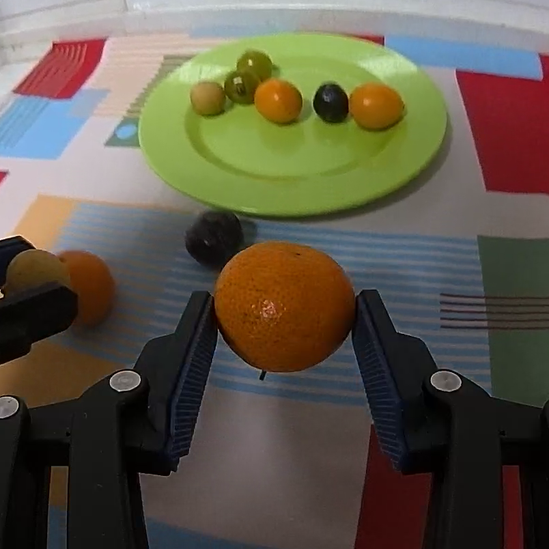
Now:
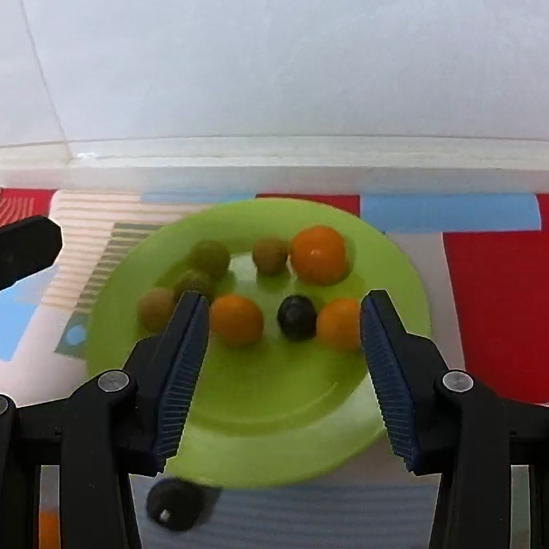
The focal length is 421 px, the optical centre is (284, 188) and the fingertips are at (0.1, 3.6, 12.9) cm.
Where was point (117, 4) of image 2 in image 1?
out of view
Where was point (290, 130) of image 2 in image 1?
out of view
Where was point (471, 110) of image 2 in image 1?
out of view
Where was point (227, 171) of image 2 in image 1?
[269, 13]
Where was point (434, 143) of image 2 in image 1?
out of view
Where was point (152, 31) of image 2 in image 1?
out of view
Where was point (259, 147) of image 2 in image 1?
out of view
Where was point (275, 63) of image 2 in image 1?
out of view
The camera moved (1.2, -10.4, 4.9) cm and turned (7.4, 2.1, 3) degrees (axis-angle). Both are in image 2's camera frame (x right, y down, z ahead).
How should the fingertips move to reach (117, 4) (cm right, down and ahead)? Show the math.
In image 1: out of view, so can't triangulate
Estimated depth: about 28.1 cm
Right of the camera: about -12.7 cm
Down from the camera: about -14.0 cm
Offset = (right, down, depth) - fingertips = (-12.7, -14.0, 28.1) - (0.1, 3.6, 12.9) = (-12.8, -17.6, 15.2) cm
Between the fingers? no
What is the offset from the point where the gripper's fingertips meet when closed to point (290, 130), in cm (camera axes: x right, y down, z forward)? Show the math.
In image 1: out of view, so can't triangulate
Estimated depth: about 33.7 cm
Right of the camera = (x - centre x) * depth / focal length = (290 - 284) * 33.7 / 421 = 0.5 cm
Down from the camera = (y - centre y) * depth / focal length = (130 - 188) * 33.7 / 421 = -4.6 cm
Offset = (right, down, depth) - fingertips = (0.5, -4.6, 33.7) - (0.1, 3.6, 12.9) = (0.4, -8.2, 20.8) cm
Between the fingers? no
